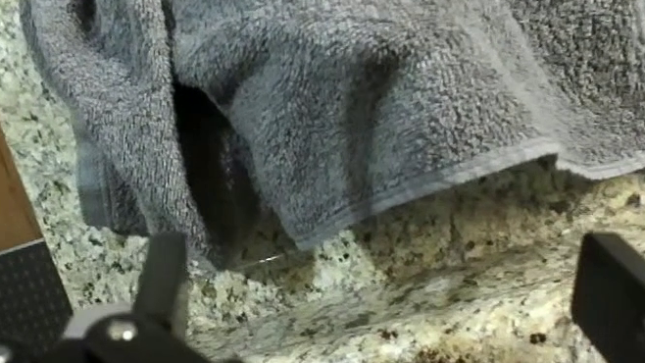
Could you estimate how far the gray towel at (326, 25) is from the camera?
A. 28.3 centimeters
B. 16.0 centimeters
C. 50.3 centimeters

A. 28.3 centimeters

dist the spot at pixel (374, 77) to the gray towel at (326, 25)?
A. 5.3 centimeters
B. 9.9 centimeters
C. 2.8 centimeters

C. 2.8 centimeters

Find the distance between the spot at pixel (345, 27) and the camera.
A. 19.2 centimeters
B. 28.2 centimeters

B. 28.2 centimeters

The spot at pixel (305, 276) is how far from the camera?
A. 167.9 centimeters
B. 46.5 centimeters
C. 88.3 centimeters
D. 319.2 centimeters

B. 46.5 centimeters

Need to know if the spot at pixel (332, 312) is further from the camera than the spot at pixel (422, 25).
A. No
B. Yes

B. Yes

Is the spot at pixel (374, 77) more in the foreground than the spot at pixel (470, 219)?
A. No
B. Yes

B. Yes

Please tell me the depth of the spot at pixel (313, 54) as seen from the camera.
A. 46.5 centimeters
B. 75.2 centimeters
C. 28.8 centimeters

C. 28.8 centimeters

What distance is there between the spot at pixel (422, 25) and the spot at pixel (313, 54)?
A. 2.2 centimeters
B. 4.3 centimeters
C. 1.1 centimeters

B. 4.3 centimeters

